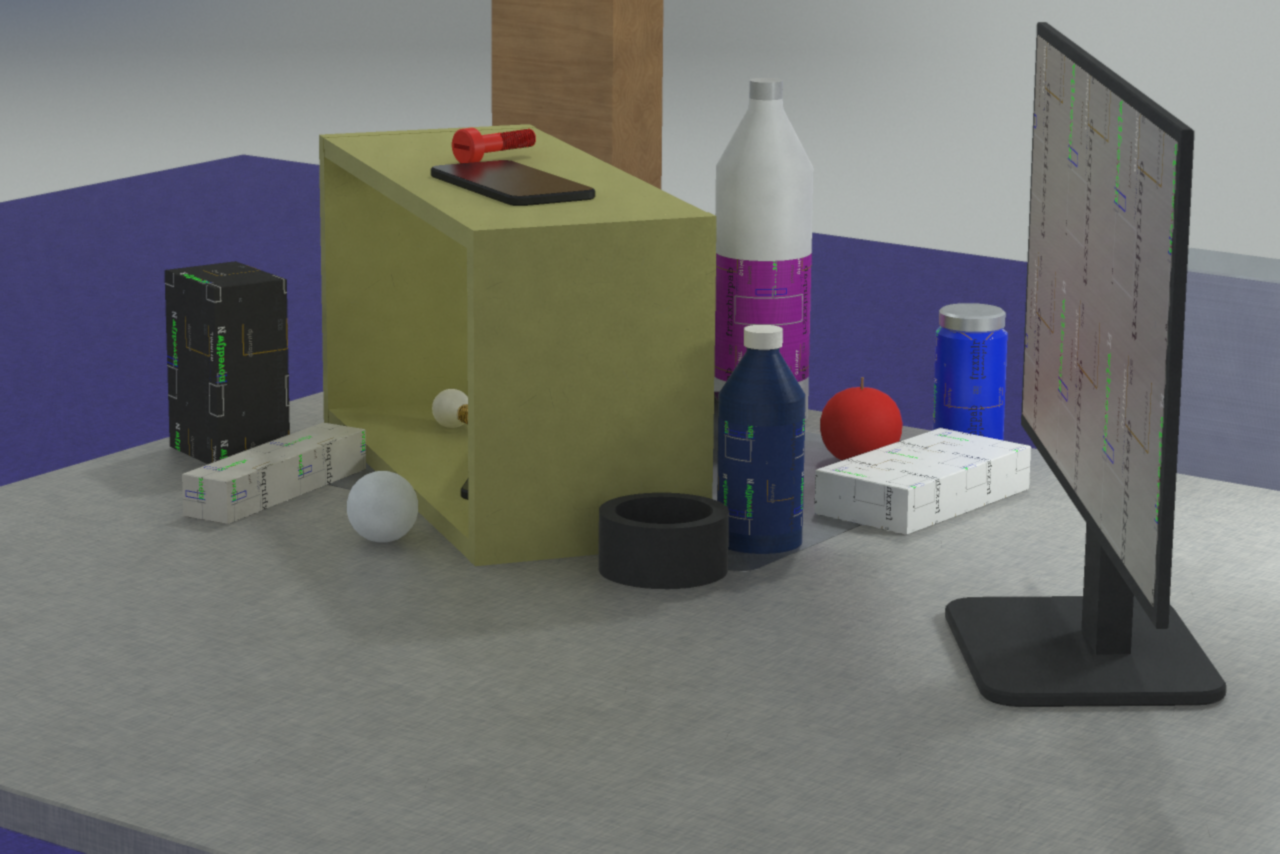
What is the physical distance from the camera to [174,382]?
276.6cm

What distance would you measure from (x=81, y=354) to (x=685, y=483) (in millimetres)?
4298

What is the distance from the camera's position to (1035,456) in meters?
2.789

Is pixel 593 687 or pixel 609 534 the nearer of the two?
pixel 593 687

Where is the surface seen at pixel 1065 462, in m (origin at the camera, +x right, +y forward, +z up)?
(0.307, 2.288, -0.026)

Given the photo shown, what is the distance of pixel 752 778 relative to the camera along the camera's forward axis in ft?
6.615

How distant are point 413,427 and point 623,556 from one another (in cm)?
44.8

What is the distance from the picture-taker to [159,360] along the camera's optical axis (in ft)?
21.564

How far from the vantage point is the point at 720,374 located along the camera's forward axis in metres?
2.881

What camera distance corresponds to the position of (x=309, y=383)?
20.964 ft

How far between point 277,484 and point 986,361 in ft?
2.045

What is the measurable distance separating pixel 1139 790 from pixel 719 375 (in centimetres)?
95.6

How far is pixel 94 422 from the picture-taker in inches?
239.05

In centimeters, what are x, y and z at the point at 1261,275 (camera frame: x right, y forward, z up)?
(108.3, 552.0, 26.4)

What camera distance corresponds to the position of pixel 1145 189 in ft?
6.591

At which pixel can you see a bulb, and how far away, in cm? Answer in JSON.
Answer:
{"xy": [451, 408], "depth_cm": 277.8}

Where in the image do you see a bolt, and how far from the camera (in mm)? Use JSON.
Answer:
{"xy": [479, 145], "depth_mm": 2659}

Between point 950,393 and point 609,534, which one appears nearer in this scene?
point 609,534
